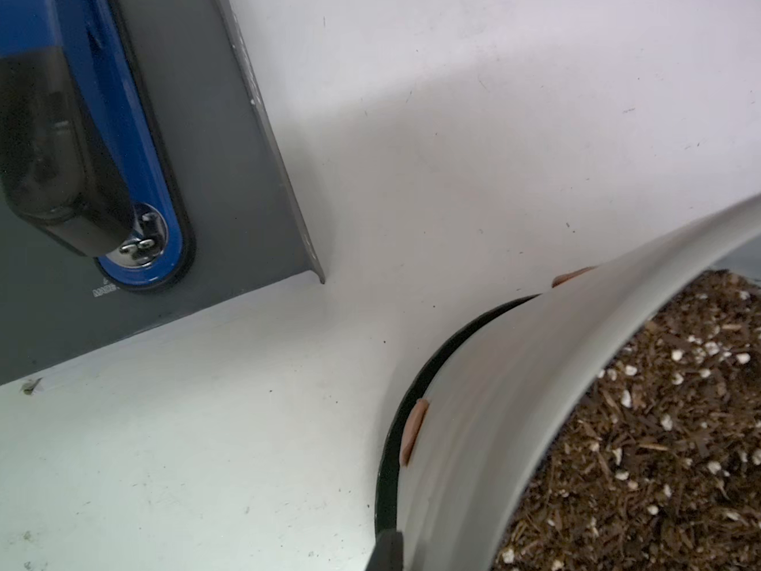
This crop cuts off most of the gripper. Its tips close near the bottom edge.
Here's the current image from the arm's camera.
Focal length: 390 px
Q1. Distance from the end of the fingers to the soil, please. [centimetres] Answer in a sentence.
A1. The straight-line distance between the gripper tips and the soil is 9.7 cm.

